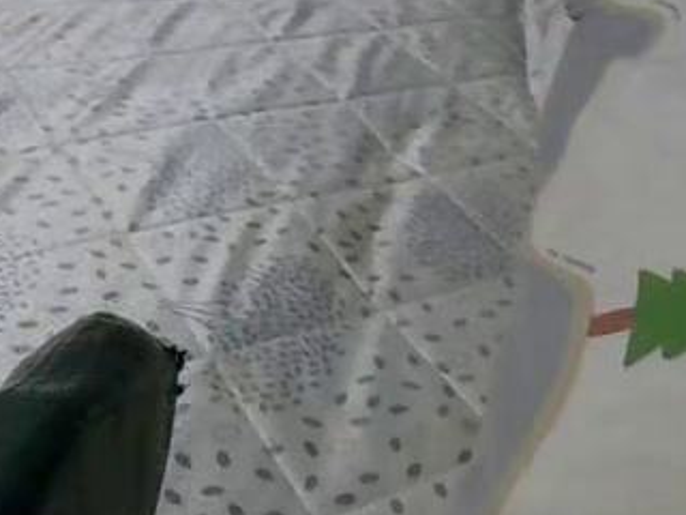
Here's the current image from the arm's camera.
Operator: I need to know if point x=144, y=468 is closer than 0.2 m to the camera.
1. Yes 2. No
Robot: 1
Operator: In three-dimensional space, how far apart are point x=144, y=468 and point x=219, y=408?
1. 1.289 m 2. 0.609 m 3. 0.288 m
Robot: 3
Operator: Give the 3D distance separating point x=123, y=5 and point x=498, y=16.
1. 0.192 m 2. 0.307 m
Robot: 2
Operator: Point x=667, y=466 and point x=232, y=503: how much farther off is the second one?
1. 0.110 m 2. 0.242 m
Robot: 1
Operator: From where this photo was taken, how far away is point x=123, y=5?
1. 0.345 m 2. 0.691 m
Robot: 2
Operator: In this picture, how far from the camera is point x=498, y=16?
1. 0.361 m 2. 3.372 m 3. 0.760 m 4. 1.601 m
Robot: 3
